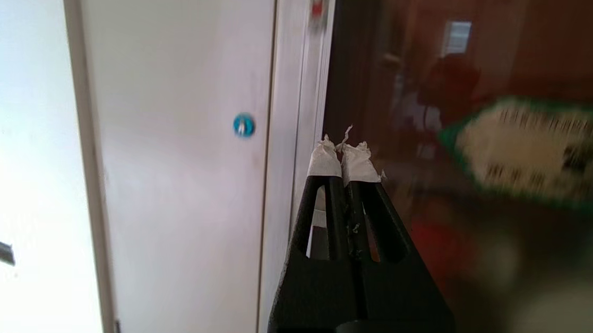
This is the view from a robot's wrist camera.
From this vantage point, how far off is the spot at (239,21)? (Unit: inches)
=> 27.7in
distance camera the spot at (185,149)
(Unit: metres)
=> 0.843m
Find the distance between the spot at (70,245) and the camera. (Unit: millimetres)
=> 1077mm
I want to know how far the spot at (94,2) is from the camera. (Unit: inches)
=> 32.7in
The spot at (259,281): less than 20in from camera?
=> no
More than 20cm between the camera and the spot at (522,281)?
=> yes
